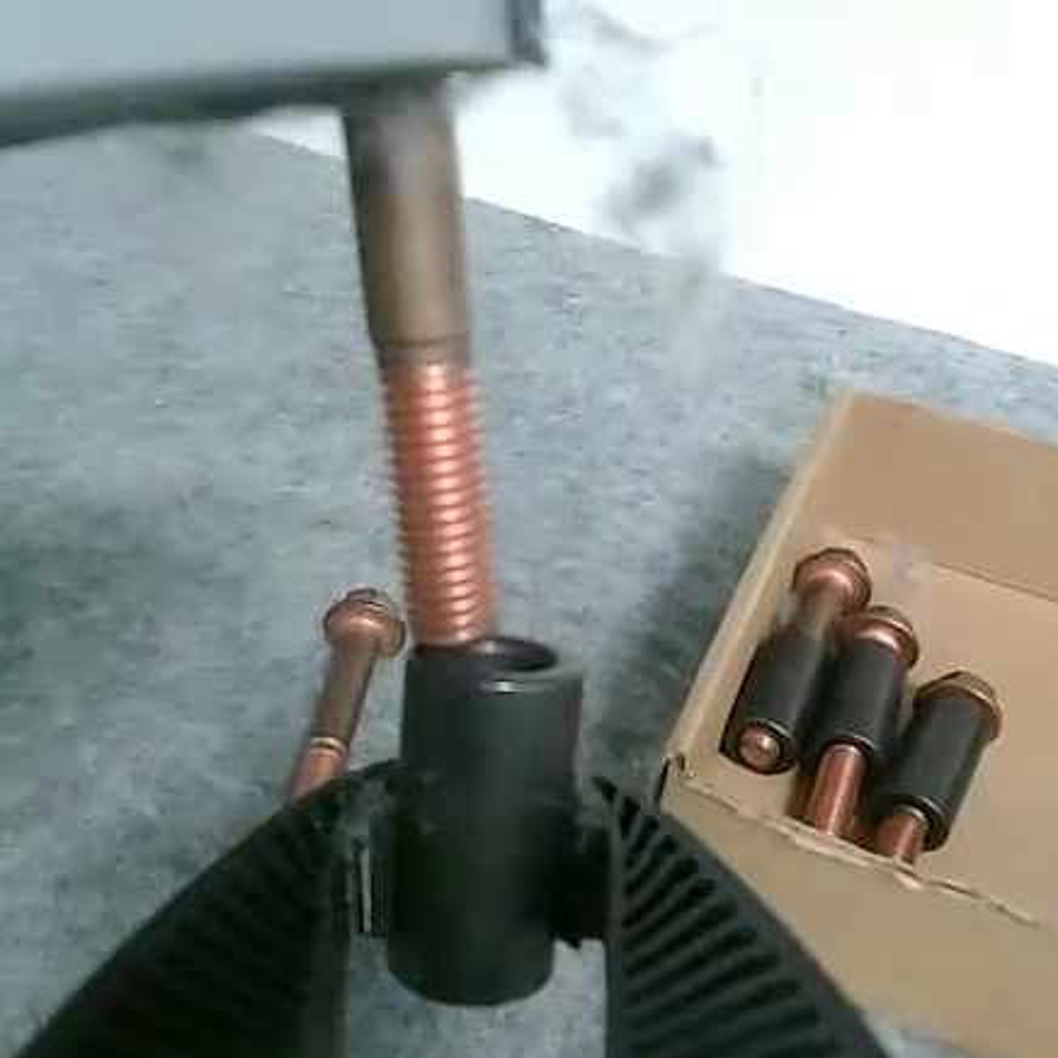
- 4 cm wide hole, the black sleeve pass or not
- Yes.
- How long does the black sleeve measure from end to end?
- 3.9 cm.
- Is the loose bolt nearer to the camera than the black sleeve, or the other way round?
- The black sleeve.
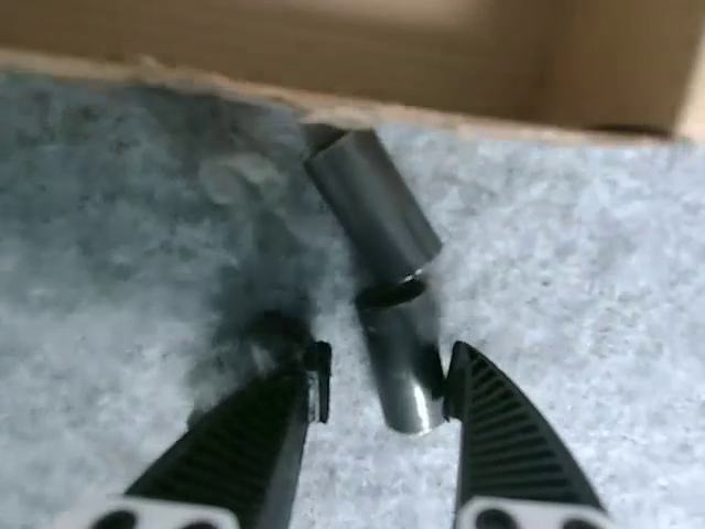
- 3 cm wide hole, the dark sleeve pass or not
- Yes.
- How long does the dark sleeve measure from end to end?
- 3.8 cm.
